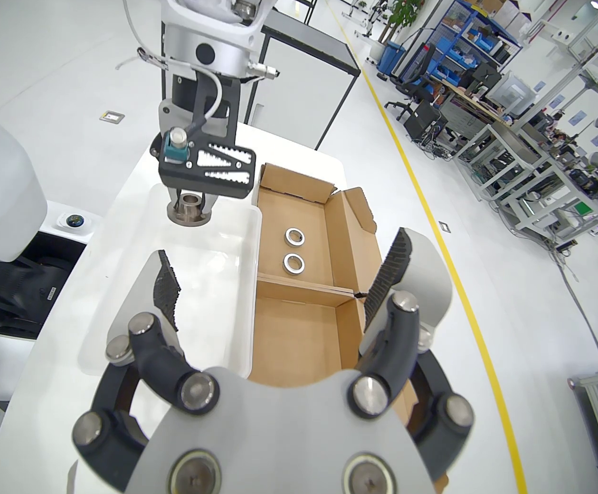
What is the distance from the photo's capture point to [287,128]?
105.2 cm

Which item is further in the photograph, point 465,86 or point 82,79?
point 465,86

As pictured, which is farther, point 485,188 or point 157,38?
point 485,188

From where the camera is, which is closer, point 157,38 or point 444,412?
point 444,412

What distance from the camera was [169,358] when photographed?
0.07m

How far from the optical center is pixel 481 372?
153.0cm

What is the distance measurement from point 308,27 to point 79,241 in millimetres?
1298

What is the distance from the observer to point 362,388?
0.196 ft

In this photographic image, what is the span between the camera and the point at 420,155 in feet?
10.29

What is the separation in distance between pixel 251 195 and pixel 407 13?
6.60 metres

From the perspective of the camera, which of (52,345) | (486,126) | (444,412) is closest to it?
(444,412)

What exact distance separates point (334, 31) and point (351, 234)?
6.25 metres

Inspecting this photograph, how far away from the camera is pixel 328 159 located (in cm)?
83.5

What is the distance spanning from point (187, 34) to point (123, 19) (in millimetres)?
3708

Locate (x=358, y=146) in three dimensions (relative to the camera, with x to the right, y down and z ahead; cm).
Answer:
(65.1, -114.8, 258.0)

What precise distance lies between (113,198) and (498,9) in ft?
19.88

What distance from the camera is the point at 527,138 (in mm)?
3253

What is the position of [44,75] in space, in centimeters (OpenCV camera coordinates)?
(-184.1, -123.6, 134.8)

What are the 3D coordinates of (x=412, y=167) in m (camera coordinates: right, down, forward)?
(1.379, -0.979, 2.818)

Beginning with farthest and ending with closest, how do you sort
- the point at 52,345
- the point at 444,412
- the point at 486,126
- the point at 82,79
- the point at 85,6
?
the point at 486,126 > the point at 85,6 > the point at 82,79 > the point at 52,345 > the point at 444,412

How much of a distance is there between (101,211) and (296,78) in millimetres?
1116

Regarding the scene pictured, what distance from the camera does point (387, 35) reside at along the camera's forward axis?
16.911 ft

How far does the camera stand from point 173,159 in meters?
0.15
